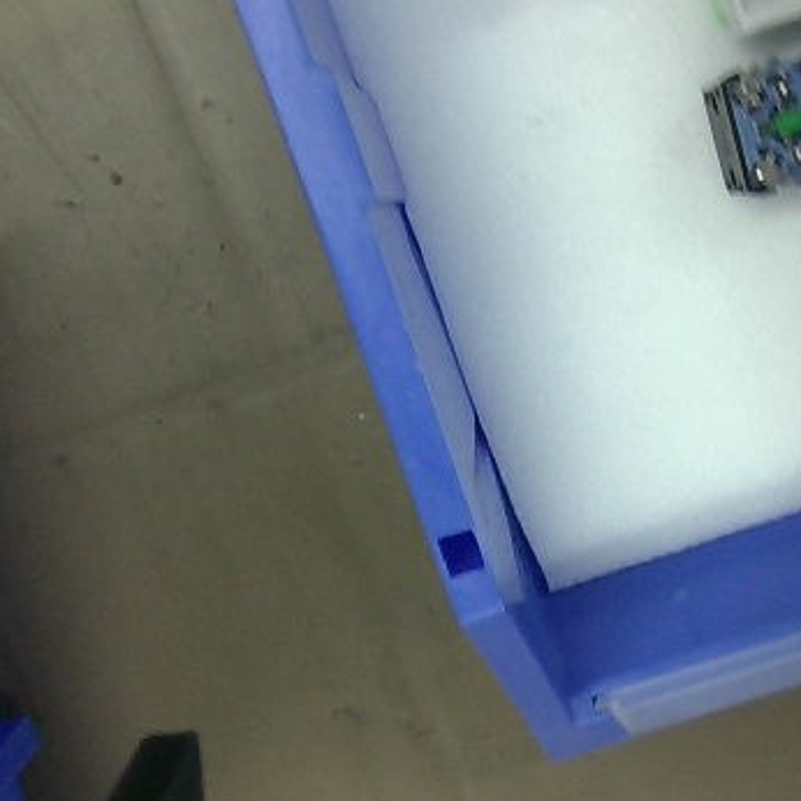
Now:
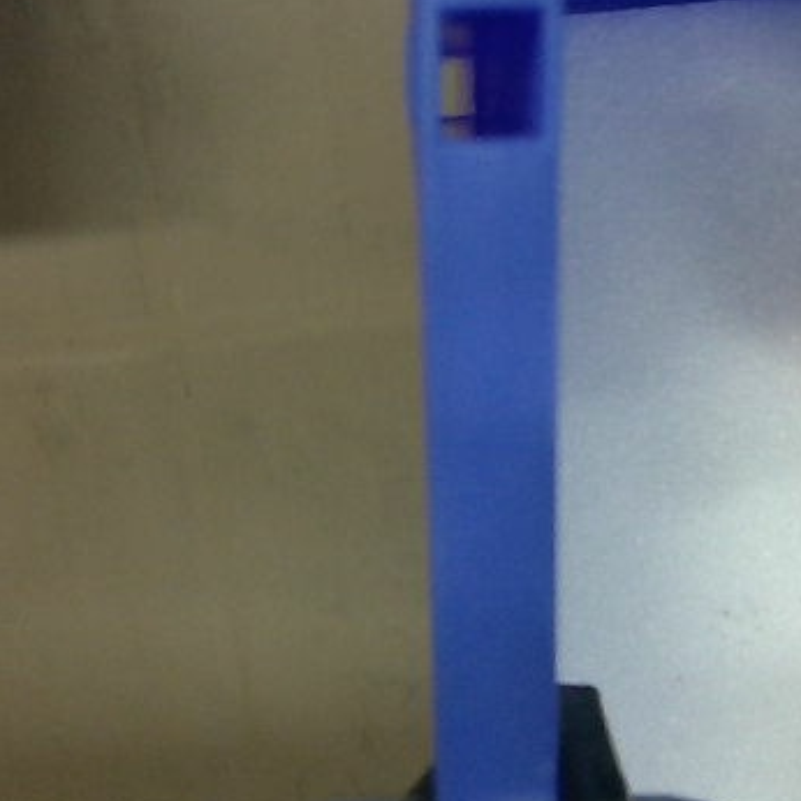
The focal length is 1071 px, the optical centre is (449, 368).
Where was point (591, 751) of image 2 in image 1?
on the gripper
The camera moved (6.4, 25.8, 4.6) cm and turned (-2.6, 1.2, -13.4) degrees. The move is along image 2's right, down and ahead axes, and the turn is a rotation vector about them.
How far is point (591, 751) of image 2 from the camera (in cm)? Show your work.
In image 1: it moves with the camera, so can't triangulate
Depth: about 13.6 cm
